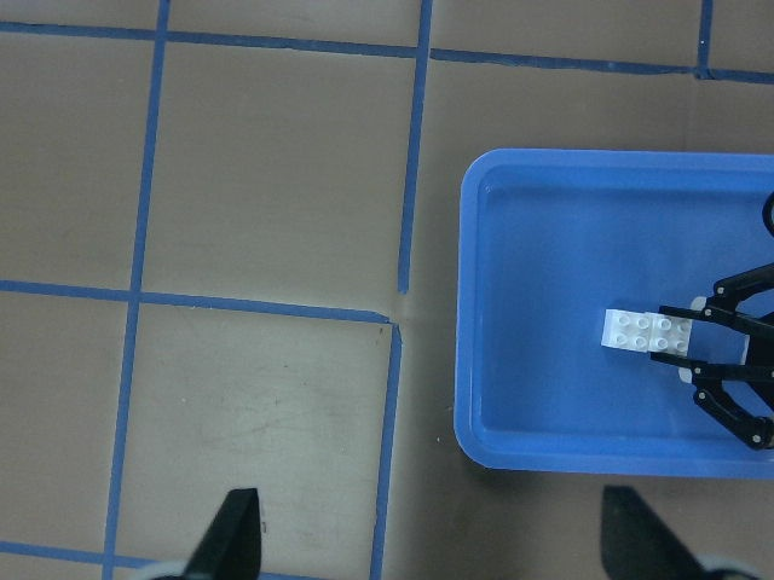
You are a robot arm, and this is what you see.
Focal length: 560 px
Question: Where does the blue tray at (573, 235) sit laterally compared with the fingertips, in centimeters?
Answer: 14.7 to the right

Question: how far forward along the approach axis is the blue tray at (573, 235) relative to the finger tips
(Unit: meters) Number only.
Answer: 0.346

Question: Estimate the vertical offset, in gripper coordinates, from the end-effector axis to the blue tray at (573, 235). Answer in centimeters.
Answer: 7.0 up

